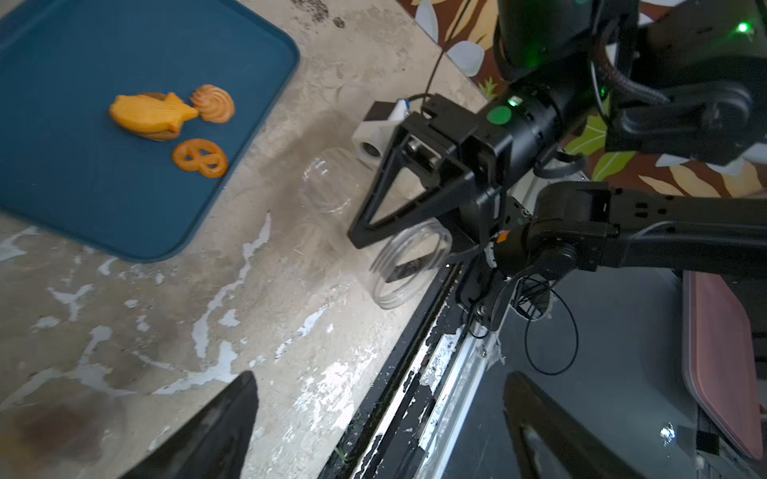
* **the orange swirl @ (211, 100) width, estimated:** 0.036 metres
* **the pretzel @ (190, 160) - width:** 0.033 metres
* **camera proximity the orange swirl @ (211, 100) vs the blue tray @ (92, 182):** the blue tray
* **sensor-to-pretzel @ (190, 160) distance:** 0.273 metres
